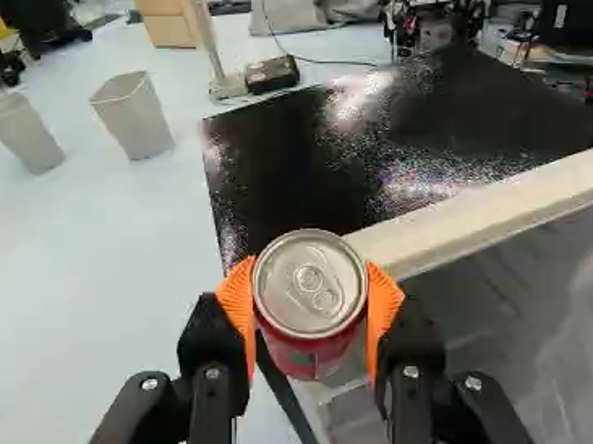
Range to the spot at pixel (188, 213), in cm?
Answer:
~179.8 cm
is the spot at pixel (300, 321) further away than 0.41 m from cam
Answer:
No
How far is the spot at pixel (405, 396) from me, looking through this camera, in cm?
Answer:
~11.9 cm
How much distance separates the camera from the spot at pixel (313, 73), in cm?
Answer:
~263.9 cm
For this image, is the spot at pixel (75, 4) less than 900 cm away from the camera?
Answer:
Yes
